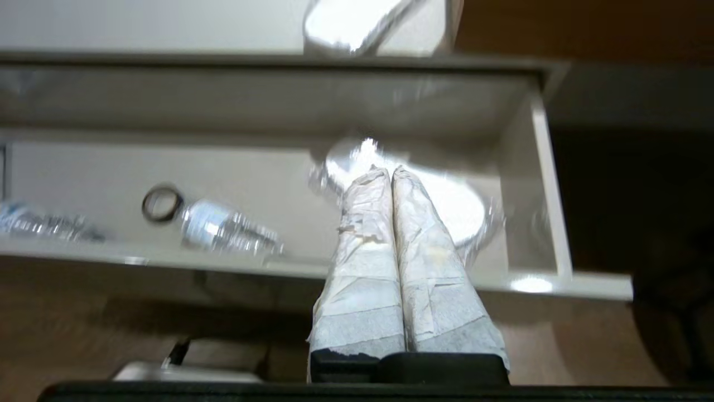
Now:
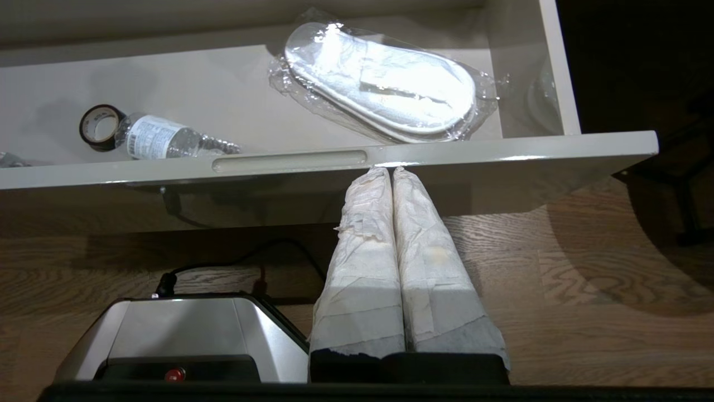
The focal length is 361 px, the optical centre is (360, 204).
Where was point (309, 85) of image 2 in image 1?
[343, 190]
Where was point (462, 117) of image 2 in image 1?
[472, 237]
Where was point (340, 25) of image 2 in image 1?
[375, 142]
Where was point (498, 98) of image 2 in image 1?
[505, 223]
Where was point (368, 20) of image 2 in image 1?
[400, 141]
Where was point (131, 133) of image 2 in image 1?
[187, 217]
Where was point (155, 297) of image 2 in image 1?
[168, 362]
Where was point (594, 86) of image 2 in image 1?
[598, 209]
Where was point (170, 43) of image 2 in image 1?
[231, 141]
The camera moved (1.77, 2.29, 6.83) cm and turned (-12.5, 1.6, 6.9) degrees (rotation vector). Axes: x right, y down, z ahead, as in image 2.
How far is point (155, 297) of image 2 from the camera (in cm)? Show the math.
Match in image 1: (168, 362)
Lens distortion: small
Corrected for the turn = (168, 362) rotated by (12.5, -1.6, -6.9) degrees = (184, 297)
Parallax in x = 184 - 155 = 29 px
Pixels from centre = 184 - 360 = -176 px
Depth = (focal length * move right - pixels from centre * move ahead) / parallax = (361 * 1.77 - (-176) * 6.83) / 29 = (638.97 - (-1202.08)) / 29 = 1841.05 / 29 = 63.5 cm
